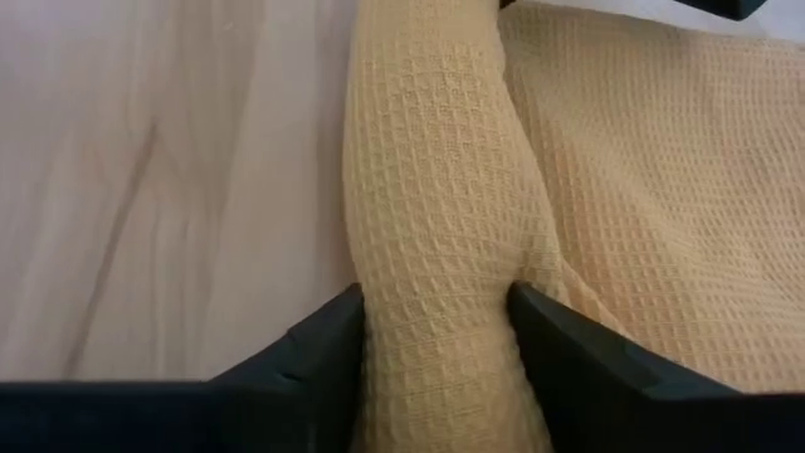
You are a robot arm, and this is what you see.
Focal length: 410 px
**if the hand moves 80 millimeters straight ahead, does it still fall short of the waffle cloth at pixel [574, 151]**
no

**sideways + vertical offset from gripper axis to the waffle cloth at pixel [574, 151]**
4.9 centimeters to the right, 3.1 centimeters up

